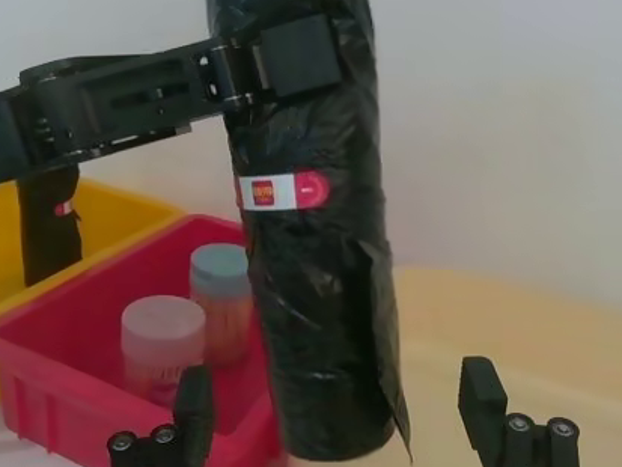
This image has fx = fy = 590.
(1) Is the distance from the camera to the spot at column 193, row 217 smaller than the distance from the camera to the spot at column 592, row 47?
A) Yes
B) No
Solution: B)
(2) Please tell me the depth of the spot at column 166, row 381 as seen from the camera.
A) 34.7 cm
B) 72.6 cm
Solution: A)
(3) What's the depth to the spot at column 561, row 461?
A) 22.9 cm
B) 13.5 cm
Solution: B)
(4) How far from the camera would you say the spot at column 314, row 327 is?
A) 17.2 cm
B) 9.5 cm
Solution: A)
